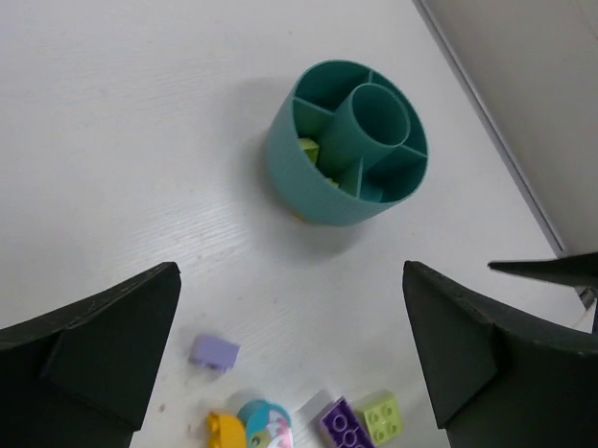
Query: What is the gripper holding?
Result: Nothing, it's empty.
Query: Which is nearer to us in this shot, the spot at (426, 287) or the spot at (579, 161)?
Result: the spot at (426, 287)
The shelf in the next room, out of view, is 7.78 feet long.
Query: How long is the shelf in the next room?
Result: The shelf in the next room is 7.78 feet long.
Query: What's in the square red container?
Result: The container is round and teal, not square and red.
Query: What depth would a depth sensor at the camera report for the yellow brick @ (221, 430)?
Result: about 11 inches
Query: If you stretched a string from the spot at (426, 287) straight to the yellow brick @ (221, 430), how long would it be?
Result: about 9 inches
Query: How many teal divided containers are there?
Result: Just one.
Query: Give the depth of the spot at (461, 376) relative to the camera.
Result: about 4 inches
